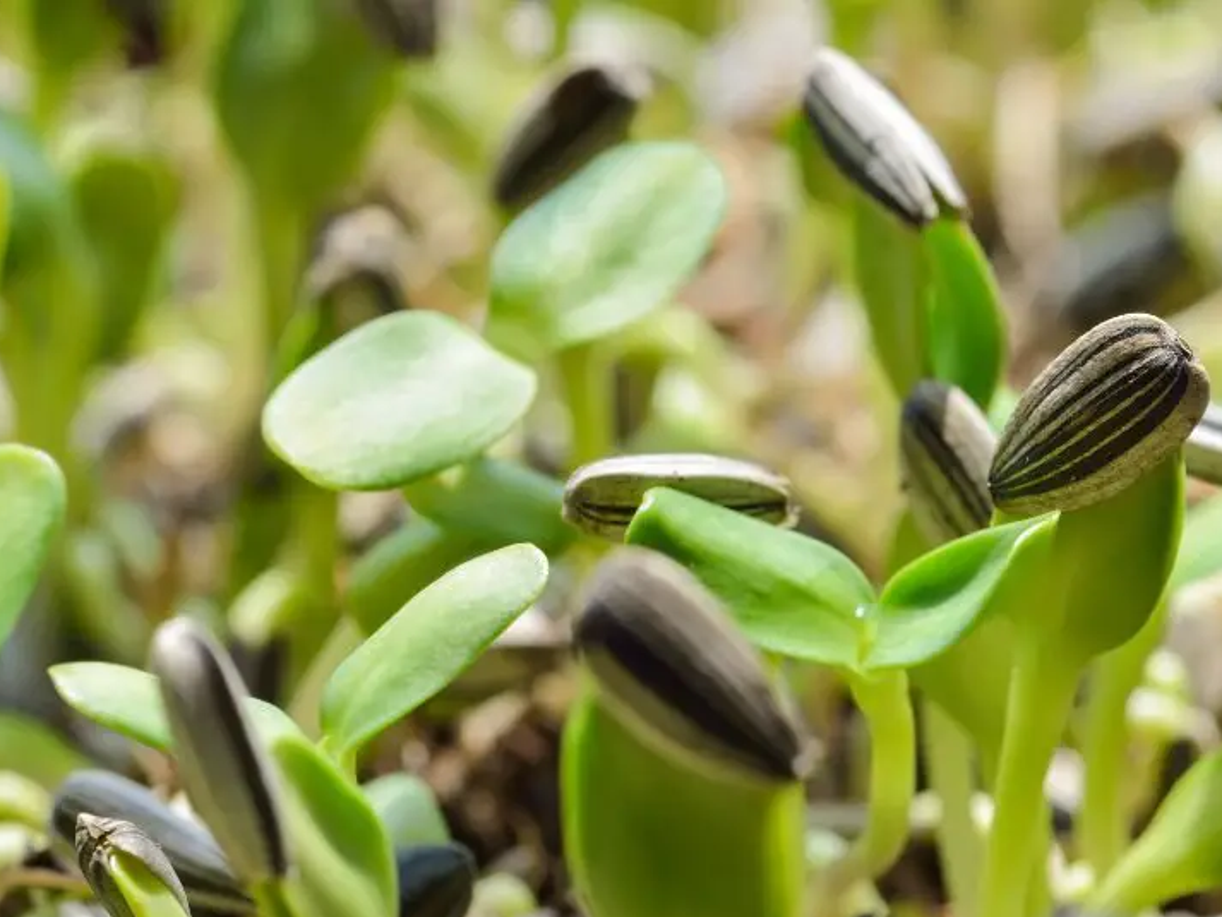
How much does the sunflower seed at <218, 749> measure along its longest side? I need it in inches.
About 0.4 inches.

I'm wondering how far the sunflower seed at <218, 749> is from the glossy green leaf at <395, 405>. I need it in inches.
Approximately 1.2 inches.

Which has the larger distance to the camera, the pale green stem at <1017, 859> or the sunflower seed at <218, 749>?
Farther: the pale green stem

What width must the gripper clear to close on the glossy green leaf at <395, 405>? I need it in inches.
I'd estimate 0.3 inches.

